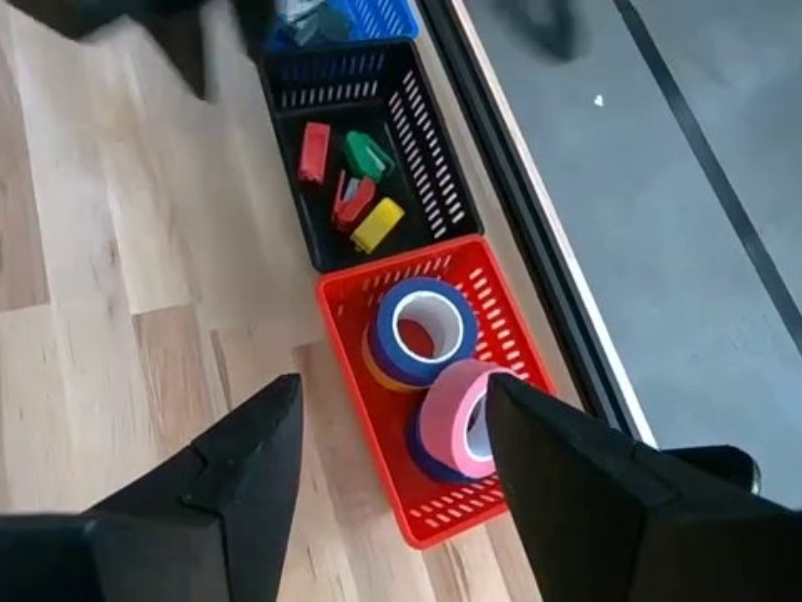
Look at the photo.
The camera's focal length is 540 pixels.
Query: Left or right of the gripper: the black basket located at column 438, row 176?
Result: I'm going with right.
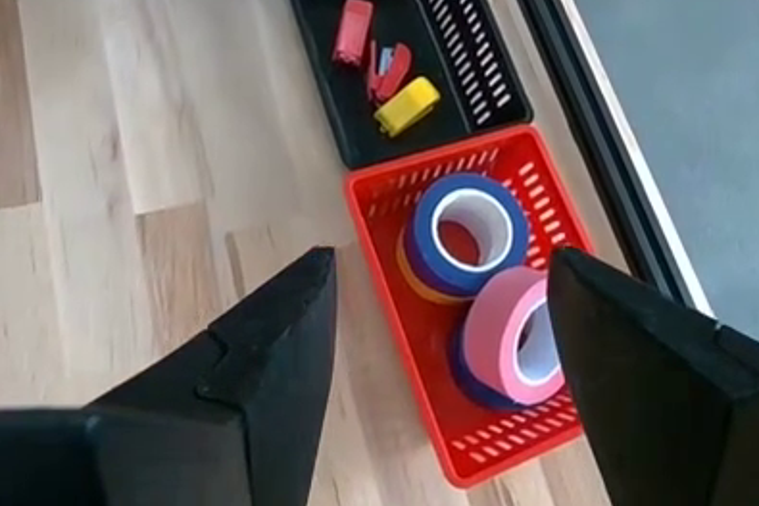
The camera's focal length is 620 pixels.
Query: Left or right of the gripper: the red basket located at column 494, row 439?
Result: I'm going with right.
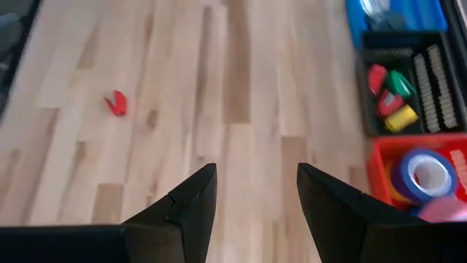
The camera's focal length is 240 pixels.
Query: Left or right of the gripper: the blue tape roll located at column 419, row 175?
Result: I'm going with right.
